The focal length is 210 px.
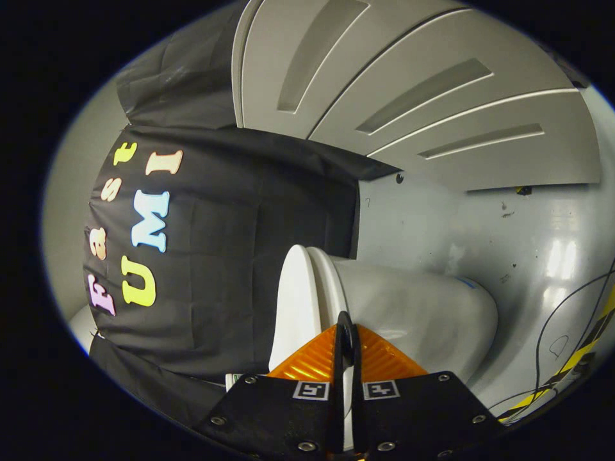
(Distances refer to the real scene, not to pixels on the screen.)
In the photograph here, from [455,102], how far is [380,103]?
80 mm

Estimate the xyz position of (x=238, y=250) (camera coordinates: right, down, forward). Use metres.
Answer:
(-0.329, 0.101, 0.954)

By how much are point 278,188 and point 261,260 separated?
1.322 ft

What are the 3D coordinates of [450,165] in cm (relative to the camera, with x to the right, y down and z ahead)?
(22.6, -12.8, 26.9)

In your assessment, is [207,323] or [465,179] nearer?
[465,179]

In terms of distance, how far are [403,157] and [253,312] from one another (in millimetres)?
945

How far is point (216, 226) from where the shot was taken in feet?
3.14

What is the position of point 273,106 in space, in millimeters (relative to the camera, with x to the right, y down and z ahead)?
(-53, -177, 219)

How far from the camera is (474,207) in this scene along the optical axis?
0.37 metres

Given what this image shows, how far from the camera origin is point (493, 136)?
0.482 ft

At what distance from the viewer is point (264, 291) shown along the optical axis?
93.6 cm

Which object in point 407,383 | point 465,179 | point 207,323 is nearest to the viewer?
point 407,383

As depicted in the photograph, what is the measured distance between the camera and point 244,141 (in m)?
0.95

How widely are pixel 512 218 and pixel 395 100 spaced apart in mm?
362

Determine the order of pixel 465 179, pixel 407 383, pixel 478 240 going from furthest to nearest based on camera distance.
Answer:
1. pixel 478 240
2. pixel 465 179
3. pixel 407 383

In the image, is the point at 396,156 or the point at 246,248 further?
the point at 246,248

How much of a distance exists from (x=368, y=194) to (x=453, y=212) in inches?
18.10

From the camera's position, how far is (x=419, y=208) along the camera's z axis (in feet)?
1.83

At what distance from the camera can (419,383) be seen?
53 millimetres

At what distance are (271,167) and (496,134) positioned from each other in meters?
0.99

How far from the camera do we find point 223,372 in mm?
808

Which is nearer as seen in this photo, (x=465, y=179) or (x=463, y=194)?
(x=465, y=179)

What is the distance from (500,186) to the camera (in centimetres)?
26.1
